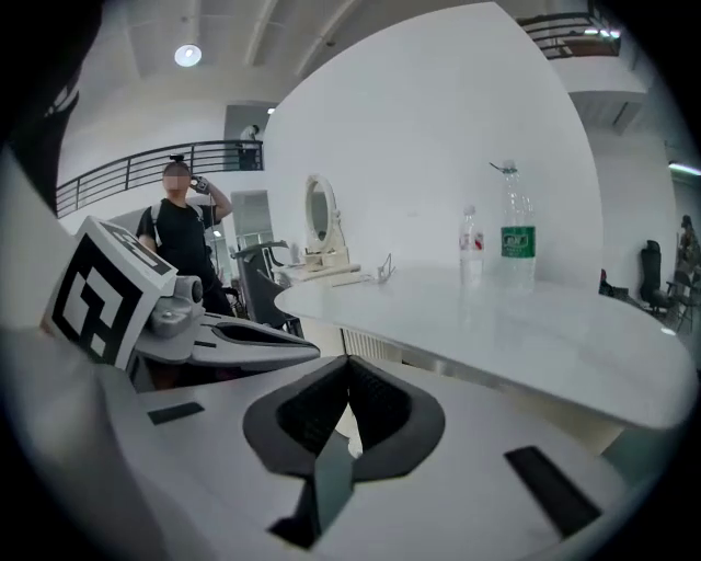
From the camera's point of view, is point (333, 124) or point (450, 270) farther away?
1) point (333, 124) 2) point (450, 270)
1) point (333, 124)
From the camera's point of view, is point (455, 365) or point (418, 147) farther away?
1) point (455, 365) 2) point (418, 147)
2) point (418, 147)
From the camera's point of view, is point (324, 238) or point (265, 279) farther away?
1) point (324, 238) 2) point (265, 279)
1) point (324, 238)
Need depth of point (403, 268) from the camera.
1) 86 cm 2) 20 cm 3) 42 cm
1) 86 cm
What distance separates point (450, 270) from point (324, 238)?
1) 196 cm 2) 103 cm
2) 103 cm
